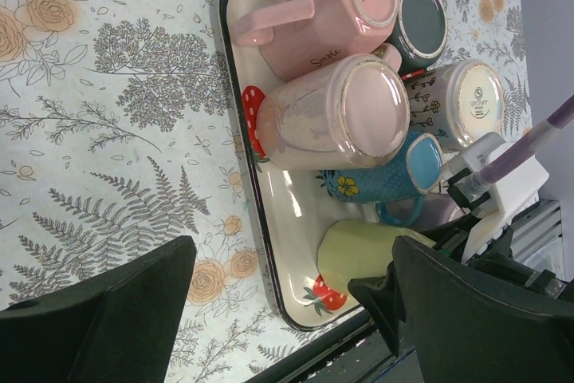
Are the jaws nearer the tray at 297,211 or the dark mug at 417,37?
[A] the tray [B] the dark mug
A
Find the left/right offset of the blue mug at 403,179 relative to the tips of the gripper.
[A] 3.6 inches right [B] 3.6 inches left
A
Quick one: lateral offset from the jaws to the pink mug at 309,32?
0.4 inches right
How far to go forward till I'm level with the pink mug at 309,32?
[A] 1.6 inches [B] 4.5 inches [C] 2.7 inches [D] 7.5 inches
D
Moving forward 3 inches along where it's aimed, does the hand stay short of the blue mug at 403,179?
[A] No [B] Yes
B
